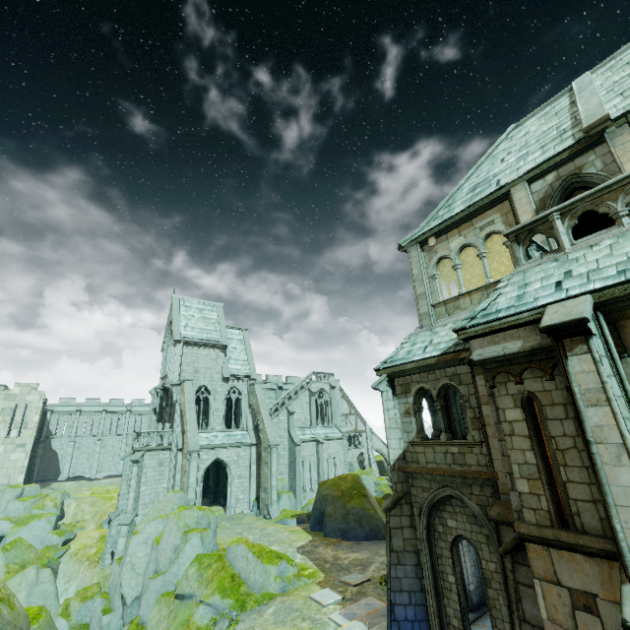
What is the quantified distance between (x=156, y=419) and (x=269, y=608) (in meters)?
26.3

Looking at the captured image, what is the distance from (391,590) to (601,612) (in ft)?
21.8

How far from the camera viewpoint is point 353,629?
10.5 metres

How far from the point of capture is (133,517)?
24672mm

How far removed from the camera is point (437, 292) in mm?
12719

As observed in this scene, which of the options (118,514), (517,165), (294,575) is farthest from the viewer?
(118,514)

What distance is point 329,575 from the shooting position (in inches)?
607

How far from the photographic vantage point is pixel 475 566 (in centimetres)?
1155

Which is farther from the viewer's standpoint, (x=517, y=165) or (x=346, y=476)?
(x=346, y=476)

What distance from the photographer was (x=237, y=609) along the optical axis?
533 inches

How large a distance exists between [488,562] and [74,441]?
6238cm

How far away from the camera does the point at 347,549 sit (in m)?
18.6

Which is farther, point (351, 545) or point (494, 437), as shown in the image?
point (351, 545)

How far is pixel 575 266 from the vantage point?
673 cm

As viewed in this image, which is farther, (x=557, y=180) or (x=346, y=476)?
(x=346, y=476)

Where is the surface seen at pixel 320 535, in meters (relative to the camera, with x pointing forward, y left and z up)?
(21.52, -0.37, -15.03)

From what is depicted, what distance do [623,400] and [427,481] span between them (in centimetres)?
685

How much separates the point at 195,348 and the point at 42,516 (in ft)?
84.6

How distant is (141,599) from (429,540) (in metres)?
18.3

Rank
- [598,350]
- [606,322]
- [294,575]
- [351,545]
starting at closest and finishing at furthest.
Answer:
[598,350]
[606,322]
[294,575]
[351,545]

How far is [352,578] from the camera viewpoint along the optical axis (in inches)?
567

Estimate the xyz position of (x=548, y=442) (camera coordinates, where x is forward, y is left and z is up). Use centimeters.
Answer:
(631, -469, -255)

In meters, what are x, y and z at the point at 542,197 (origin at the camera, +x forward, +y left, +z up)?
(10.02, -7.25, 3.74)
